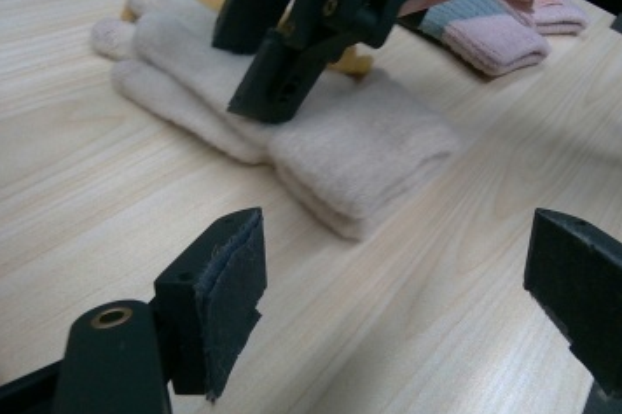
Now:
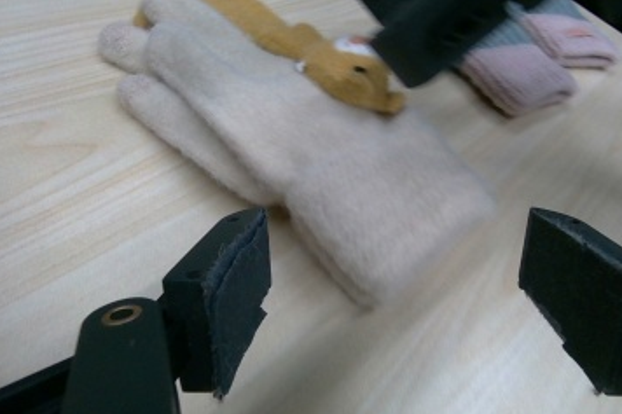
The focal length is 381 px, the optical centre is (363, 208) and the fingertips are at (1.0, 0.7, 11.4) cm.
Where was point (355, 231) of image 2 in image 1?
[329, 163]
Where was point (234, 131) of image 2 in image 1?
[221, 97]
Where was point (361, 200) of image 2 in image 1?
[334, 139]
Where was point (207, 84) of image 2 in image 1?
[193, 59]
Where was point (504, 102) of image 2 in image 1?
[482, 63]
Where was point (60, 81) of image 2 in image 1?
[61, 73]
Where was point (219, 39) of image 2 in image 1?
[201, 21]
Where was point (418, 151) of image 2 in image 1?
[385, 99]
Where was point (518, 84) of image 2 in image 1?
[494, 46]
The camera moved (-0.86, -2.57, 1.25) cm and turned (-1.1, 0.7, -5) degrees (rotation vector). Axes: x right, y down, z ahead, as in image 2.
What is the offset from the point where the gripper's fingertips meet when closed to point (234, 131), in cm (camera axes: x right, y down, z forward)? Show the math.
Match in image 1: (221, 97)
Lens distortion: small
Without the rotation = (221, 97) rotated by (1.1, -0.7, 5) degrees = (225, 76)
Disparity in y = 76 − 131 = -55 px
Pixels from centre = 76 − 208 = -132 px
Depth = (focal length × move down − pixels from centre × move ahead) ÷ disparity = (381 × (-2.57) − (-132) × 1.25) ÷ (-55) = (-979.17 − (-165)) ÷ (-55) = -814.17 ÷ (-55) = 14.8 cm
Right of the camera = (x − centre x) × depth ÷ focal length = (234 − 363) × 14.8 ÷ 381 = -5.0 cm
Down from the camera = (y − centre y) × depth ÷ focal length = (131 − 208) × 14.8 ÷ 381 = -3.0 cm
From the fingertips = (right, down, depth) − fingertips = (-5.0, -3.0, 14.8) − (1.0, 0.7, 11.4) = (-6.0, -3.7, 3.4) cm
Is that point where the fingertips would close? no
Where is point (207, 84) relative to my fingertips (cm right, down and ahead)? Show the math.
Match in image 1: (193, 59)
Lens distortion: small
Without the rotation = (193, 59) rotated by (1.1, -0.7, 5) degrees = (200, 35)
Disparity in y = 35 − 84 = -49 px
Pixels from centre = 35 − 208 = -173 px
Depth = (focal length × move down − pixels from centre × move ahead) ÷ disparity = (381 × (-2.57) − (-173) × 1.25) ÷ (-49) = (-979.17 − (-216.25)) ÷ (-49) = -762.92 ÷ (-49) = 15.6 cm
Right of the camera = (x − centre x) × depth ÷ focal length = (207 − 363) × 15.6 ÷ 381 = -6.4 cm
Down from the camera = (y − centre y) × depth ÷ focal length = (84 − 208) × 15.6 ÷ 381 = -5.1 cm
From the fingertips = (right, down, depth) − fingertips = (-6.4, -5.1, 15.6) − (1.0, 0.7, 11.4) = (-7.4, -5.8, 4.2) cm
Is that point where the fingertips would close? no
